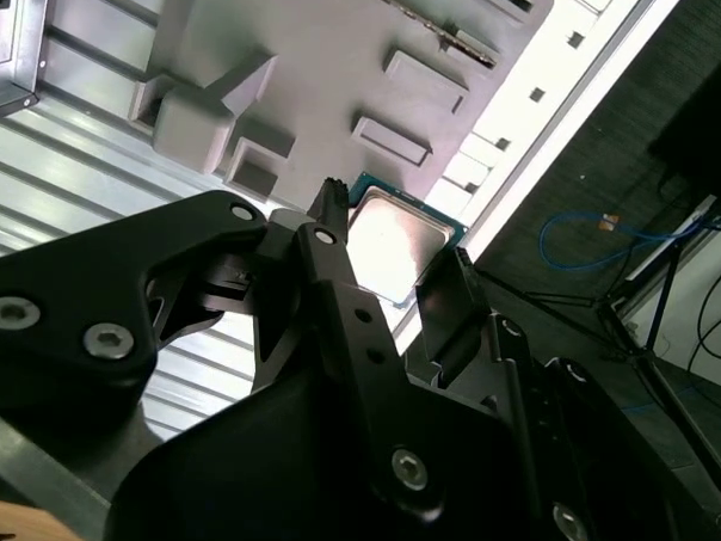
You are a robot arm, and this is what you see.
**Question:** Depth ordering question: the plate at (336, 56) in front of the cpu at (394, 240) relative to the camera? True or false?
**Answer:** False

**Question:** please estimate depth for the spot at (638, 327)
(in millimetres) Just the number.
**Answer:** 1324

**Question:** What distance is the spot at (289, 90) from the camera at, in millimetres? Just the number.
**Answer:** 323

**Question:** From where this photo was taken, how far away is the slatted table at (97, 141), in millimetres? Just the number.
**Answer:** 354

**Question:** Does the gap between the lens and the spot at (596, 256) exceed 600 mm? True or false?
**Answer:** True

